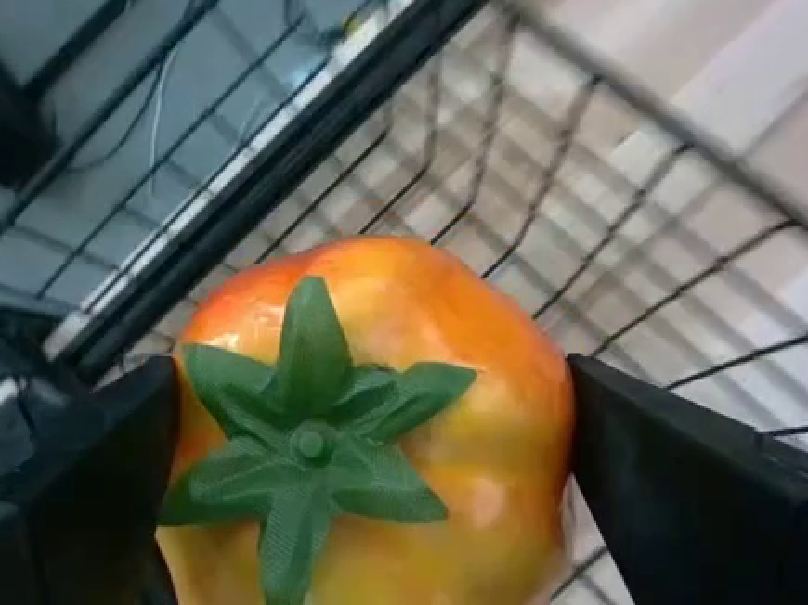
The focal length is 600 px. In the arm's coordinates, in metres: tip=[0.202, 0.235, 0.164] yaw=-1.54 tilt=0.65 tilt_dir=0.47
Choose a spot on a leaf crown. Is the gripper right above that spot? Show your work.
Leaf crown: at (309, 424)
Spot straight below the gripper: (372, 381)
Error right in the image ≈ -0.005 m
Error up in the image ≈ -0.008 m
Image right, in the arm's axes = (cos(yaw), sin(yaw)) = (cos(-1.54), sin(-1.54)) = (0.031, -1.000)
Image up, in the arm's axes = (-sin(yaw), cos(yaw)) = (1.000, 0.031)
Move = error right × image right + error up × image up = -0.005 × (0.031, -1.000) + (-0.008) × (1.000, 0.031) = (-0.008, 0.005) m
New position = tip + move = (0.202, 0.235) + (-0.008, 0.005) = (0.194, 0.240) m
Distance to move = √((-0.008)² + 0.005²) = 0.009 m
Lined up (within 0.02 m)? 0.009 < 0.02, so yes
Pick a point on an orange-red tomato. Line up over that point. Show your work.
Orange-red tomato: at (357, 429)
Spot straight below the gripper: (372, 381)
Error right in the image ≈ 0.002 m
Error up in the image ≈ -0.008 m
Image right, in the arm's axes = (cos(yaw), sin(yaw)) = (cos(-1.54), sin(-1.54)) = (0.031, -1.000)
Image up, in the arm's axes = (-sin(yaw), cos(yaw)) = (1.000, 0.031)
Move = error right × image right + error up × image up = 0.002 × (0.031, -1.000) + (-0.008) × (1.000, 0.031) = (-0.008, -0.002) m
New position = tip + move = (0.202, 0.235) + (-0.008, -0.002) = (0.194, 0.233) m
Distance to move = √((-0.008)² + (-0.002)²) = 0.008 m
Lined up to begin with (within 0.02 m)? 0.008 < 0.02, so yes
